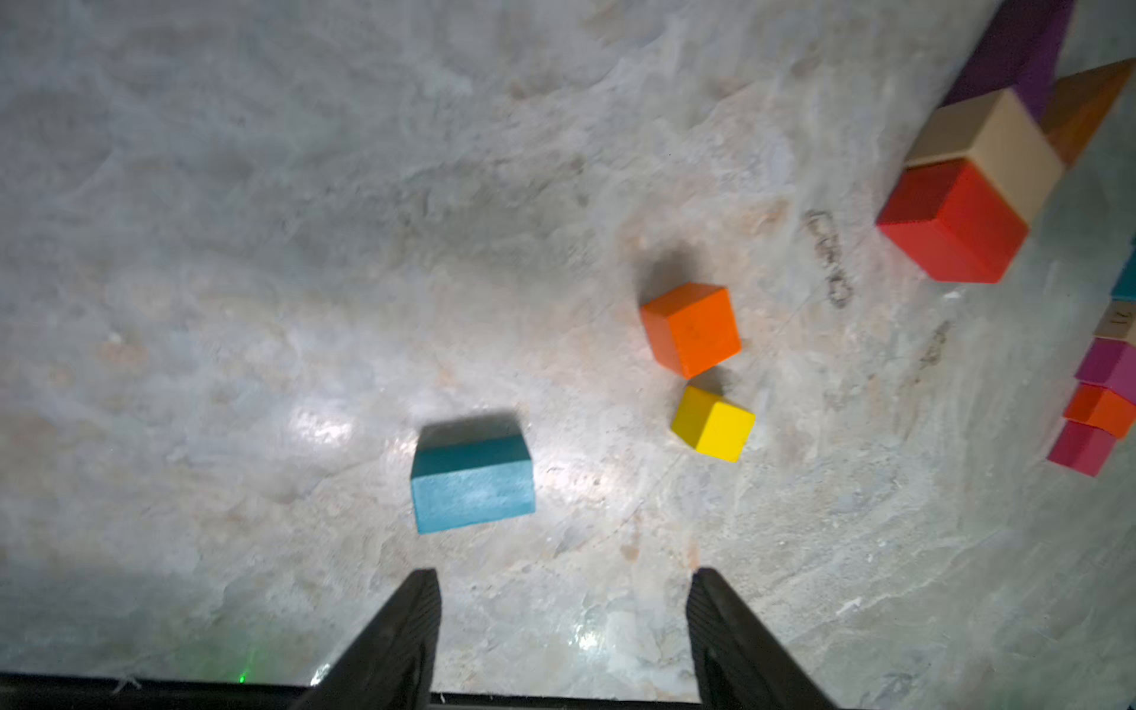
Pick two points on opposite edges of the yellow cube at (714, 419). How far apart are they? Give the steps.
Real size ≈ 2.6 cm
Opposite edges: (700, 452), (723, 399)
Size in pixels = sqrt((723 - 700)^2 + (452 - 399)^2) = 58 px
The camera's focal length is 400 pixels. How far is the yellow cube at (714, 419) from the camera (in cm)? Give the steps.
Depth = focal length * real size / size in pixels = 400 * 2.6 / 58 = 17.9 cm
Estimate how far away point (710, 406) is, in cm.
18.5
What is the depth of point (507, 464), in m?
0.166
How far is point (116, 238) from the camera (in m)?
0.138
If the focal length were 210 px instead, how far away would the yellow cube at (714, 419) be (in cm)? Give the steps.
Depth = focal length * real size / size in pixels = 210 * 2.6 / 58 = 9.4 cm
